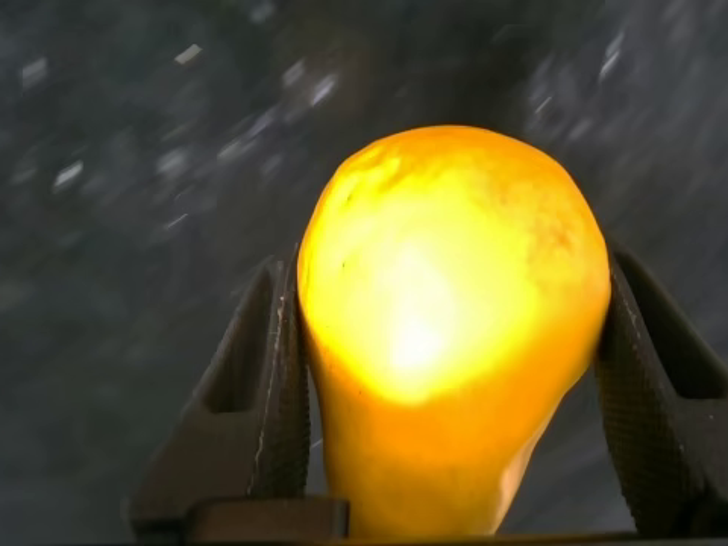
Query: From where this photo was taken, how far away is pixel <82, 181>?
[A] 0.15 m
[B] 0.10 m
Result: A
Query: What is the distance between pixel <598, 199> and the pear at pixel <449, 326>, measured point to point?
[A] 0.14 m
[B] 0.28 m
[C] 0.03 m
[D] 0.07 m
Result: A
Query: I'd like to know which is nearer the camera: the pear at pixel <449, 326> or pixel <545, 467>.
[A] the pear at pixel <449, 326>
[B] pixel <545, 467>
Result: A
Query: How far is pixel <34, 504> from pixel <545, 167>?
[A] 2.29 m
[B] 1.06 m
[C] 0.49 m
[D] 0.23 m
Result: D
